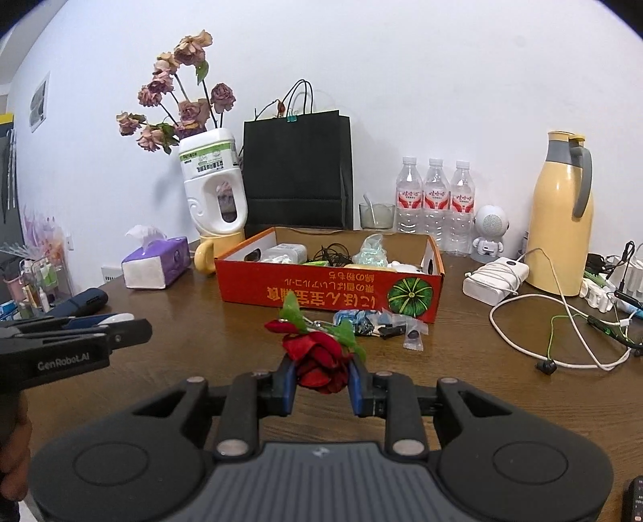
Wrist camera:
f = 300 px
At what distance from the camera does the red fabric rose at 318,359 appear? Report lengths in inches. 5.0 in
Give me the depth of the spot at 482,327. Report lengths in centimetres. 37.4 cm
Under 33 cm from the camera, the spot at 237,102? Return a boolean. False
